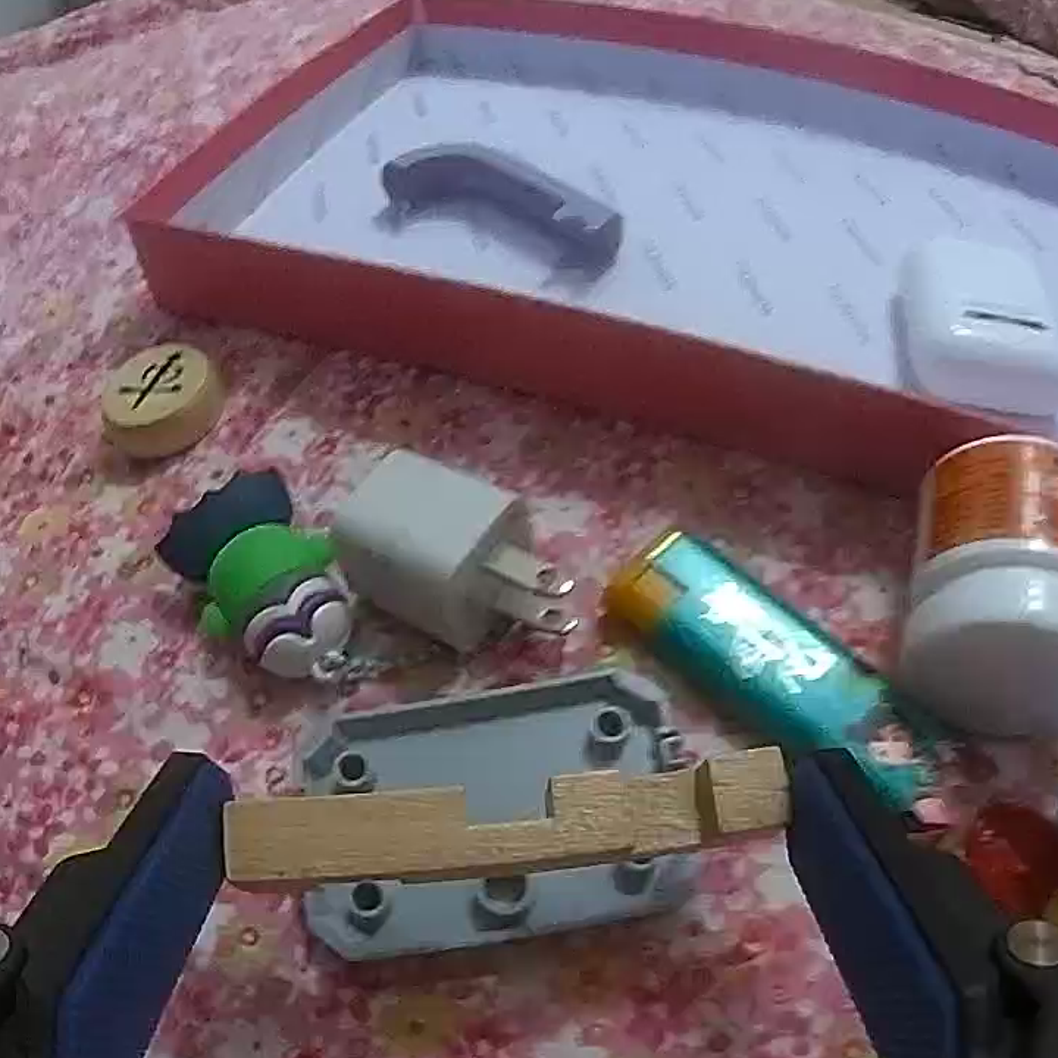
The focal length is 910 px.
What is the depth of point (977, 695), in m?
0.14
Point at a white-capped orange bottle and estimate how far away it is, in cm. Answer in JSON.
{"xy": [1005, 581], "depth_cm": 13.4}
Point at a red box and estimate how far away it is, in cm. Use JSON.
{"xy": [660, 406], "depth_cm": 19.4}
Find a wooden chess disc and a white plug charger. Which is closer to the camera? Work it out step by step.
Wooden chess disc: pixel (162, 398), depth ≈ 20.4 cm
White plug charger: pixel (441, 550), depth ≈ 15.6 cm
Depths: 15.6 < 20.4
Closer: white plug charger
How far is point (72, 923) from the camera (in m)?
0.08
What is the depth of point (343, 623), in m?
0.17
